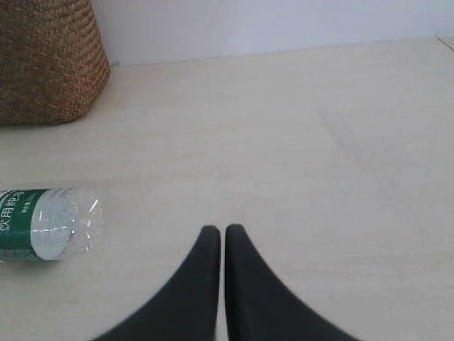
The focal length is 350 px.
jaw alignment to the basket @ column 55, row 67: 21 centimeters to the left, 2 centimeters up
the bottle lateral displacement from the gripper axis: 14 centimeters to the left
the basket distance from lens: 44 centimeters
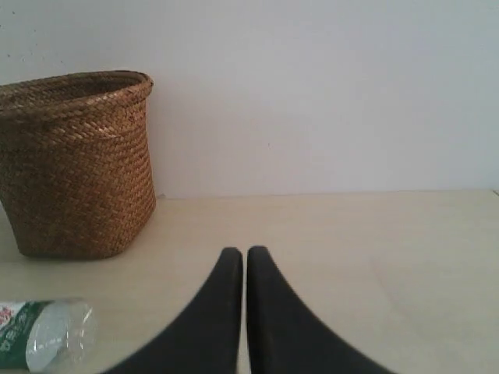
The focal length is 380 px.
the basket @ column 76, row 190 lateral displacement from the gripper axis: 20 centimeters to the left
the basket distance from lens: 47 centimeters
